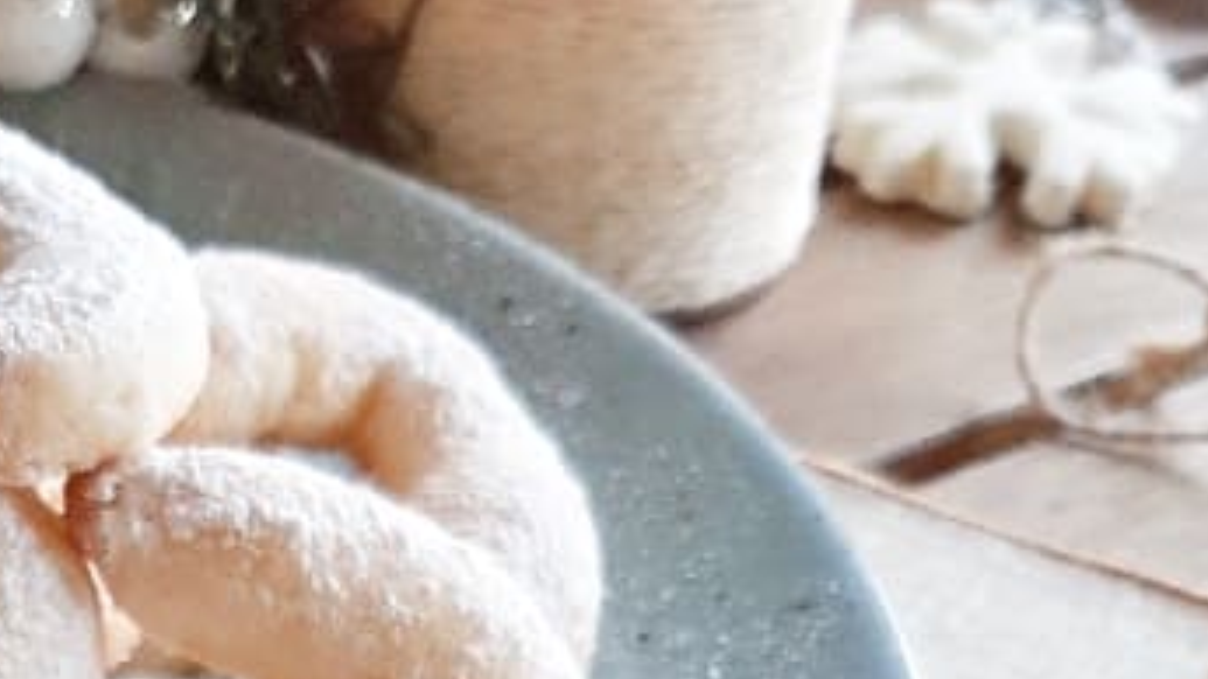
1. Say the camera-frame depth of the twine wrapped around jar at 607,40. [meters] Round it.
0.50
